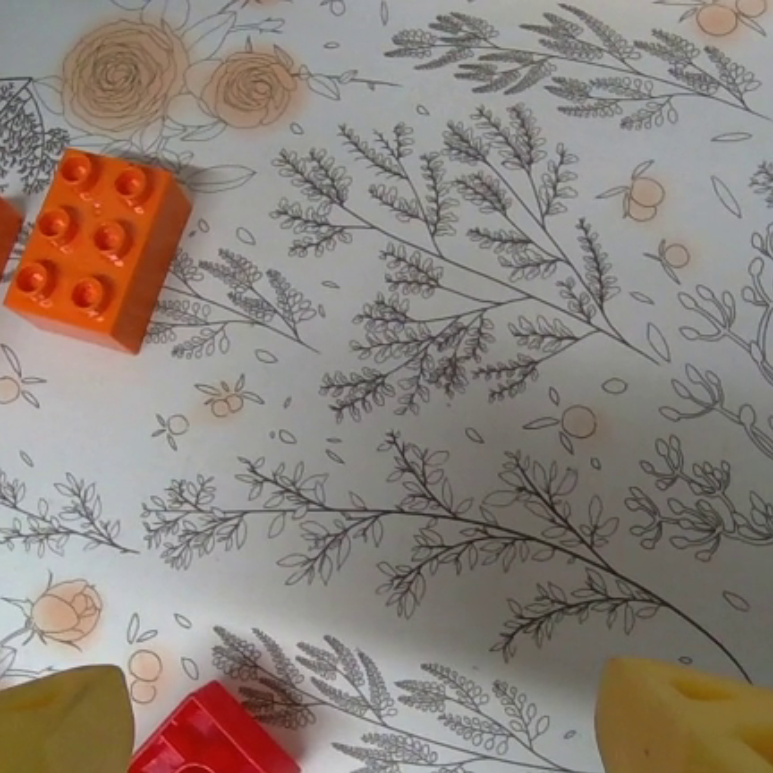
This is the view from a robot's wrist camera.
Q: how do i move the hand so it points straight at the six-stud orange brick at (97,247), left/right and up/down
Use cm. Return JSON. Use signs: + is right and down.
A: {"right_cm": -6.8, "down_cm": -3.8}
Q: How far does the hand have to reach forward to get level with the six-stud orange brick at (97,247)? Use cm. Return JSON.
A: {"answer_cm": 11.5}
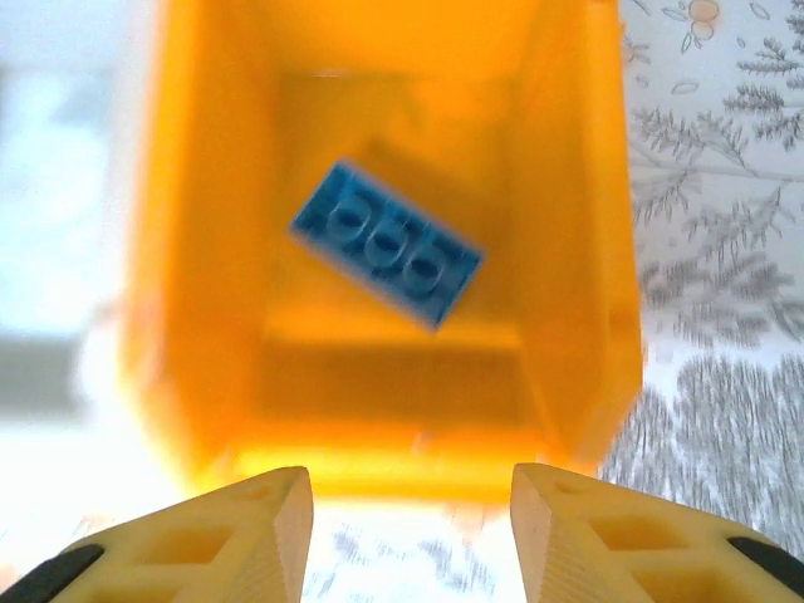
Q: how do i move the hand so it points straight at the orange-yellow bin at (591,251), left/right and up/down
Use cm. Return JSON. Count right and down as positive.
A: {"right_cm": 4.7, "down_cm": -3.0}
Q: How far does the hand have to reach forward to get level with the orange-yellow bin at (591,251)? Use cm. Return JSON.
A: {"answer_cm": 5.0}
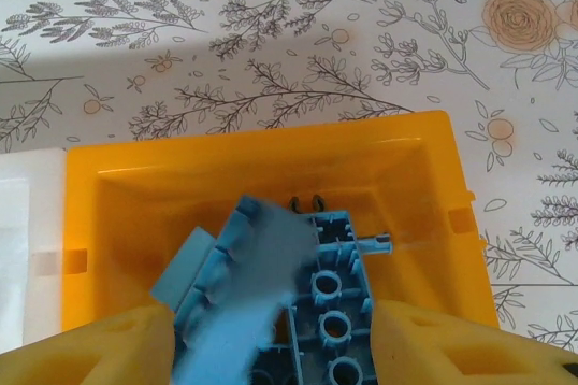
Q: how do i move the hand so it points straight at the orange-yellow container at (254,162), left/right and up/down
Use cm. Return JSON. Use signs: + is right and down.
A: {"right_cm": -0.5, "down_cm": -1.6}
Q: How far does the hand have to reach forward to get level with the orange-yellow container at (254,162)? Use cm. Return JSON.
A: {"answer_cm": 4.9}
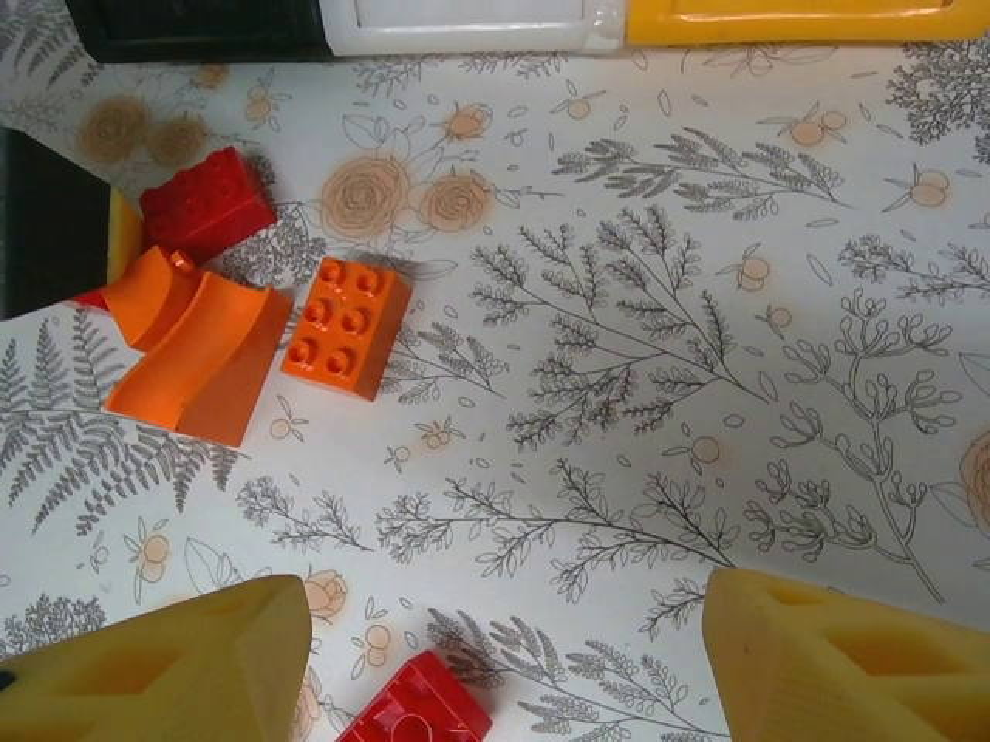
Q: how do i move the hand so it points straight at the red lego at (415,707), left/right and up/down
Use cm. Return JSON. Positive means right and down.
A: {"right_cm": -2.6, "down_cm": 9.8}
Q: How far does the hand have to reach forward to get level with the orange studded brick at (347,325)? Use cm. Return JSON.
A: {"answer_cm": 13.9}
